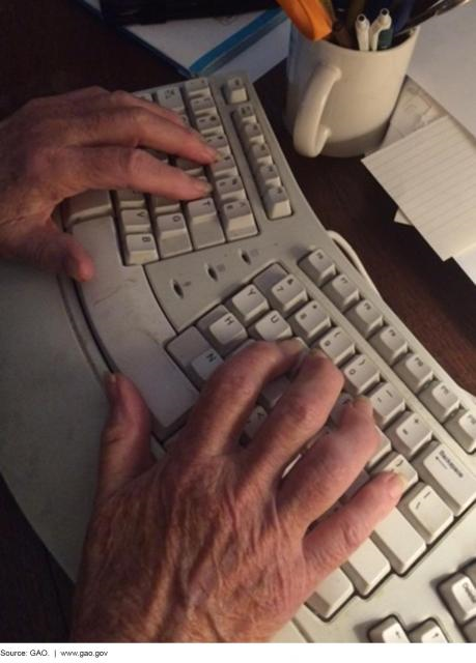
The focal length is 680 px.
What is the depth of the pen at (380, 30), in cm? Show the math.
Opposite edges: (382, 9), (382, 49)
Actual span across the line of sight ≈ 2.9 cm
Span in the image = 49 − 9 = 40 px
Depth = focal length × actual span ÷ span in the image = 680 × 2.9 ÷ 40 = 49.3 cm
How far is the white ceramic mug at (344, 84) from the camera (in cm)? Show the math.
Opposite edges: (286, 68), (408, 68)
Actual span across the line of sight ≈ 9.7 cm
Span in the image = 408 − 286 = 122 px
Depth = focal length × actual span ÷ span in the image = 680 × 9.7 ÷ 122 = 54.1 cm
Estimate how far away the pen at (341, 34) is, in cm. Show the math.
Opposite edges: (336, 21), (351, 48)
Actual span across the line of sight ≈ 2.3 cm
Span in the image = √((351 − 336)² + (48 − 21)²) = 31 px
Depth = focal length × actual span ÷ span in the image = 680 × 2.3 ÷ 31 = 50.5 cm
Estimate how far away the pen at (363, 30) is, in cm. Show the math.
Opposite edges: (362, 14), (362, 51)
Actual span across the line of sight ≈ 2.6 cm
Span in the image = 51 − 14 = 37 px
Depth = focal length × actual span ÷ span in the image = 680 × 2.6 ÷ 37 = 47.8 cm
